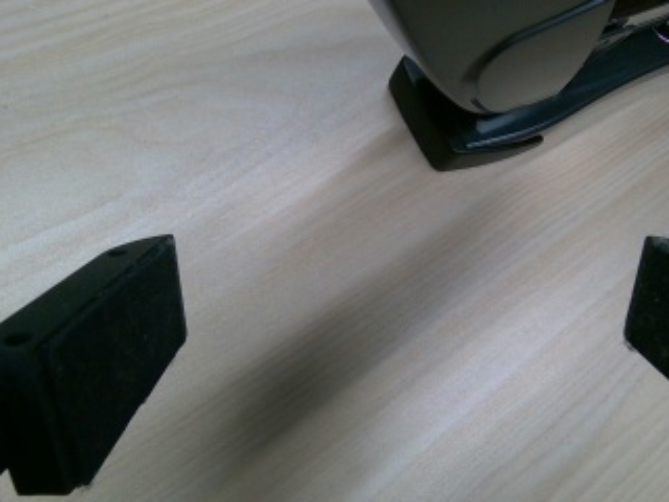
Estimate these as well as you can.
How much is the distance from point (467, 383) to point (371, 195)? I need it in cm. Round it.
I'd say 7 centimeters.
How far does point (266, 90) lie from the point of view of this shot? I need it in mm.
172 millimeters.
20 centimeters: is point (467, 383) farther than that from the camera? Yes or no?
No
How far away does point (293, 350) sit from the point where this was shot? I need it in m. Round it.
The depth is 0.15 meters.
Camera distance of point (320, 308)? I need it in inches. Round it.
Somewhere near 6 inches.
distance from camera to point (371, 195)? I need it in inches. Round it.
Depth: 7 inches.
